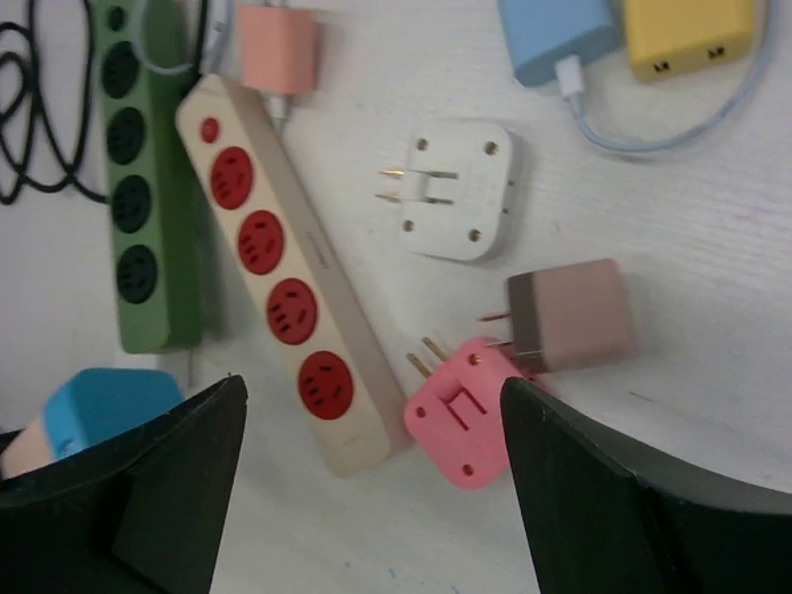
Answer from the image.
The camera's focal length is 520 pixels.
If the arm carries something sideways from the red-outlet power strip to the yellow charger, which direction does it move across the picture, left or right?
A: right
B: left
A

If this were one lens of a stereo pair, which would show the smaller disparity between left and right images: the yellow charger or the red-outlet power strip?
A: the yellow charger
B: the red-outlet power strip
B

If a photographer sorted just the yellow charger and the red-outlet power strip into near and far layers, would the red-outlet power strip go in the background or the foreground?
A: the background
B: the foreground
A

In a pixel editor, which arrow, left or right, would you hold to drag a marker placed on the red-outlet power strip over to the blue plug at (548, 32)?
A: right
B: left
A

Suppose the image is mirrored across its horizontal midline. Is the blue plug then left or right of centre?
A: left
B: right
B

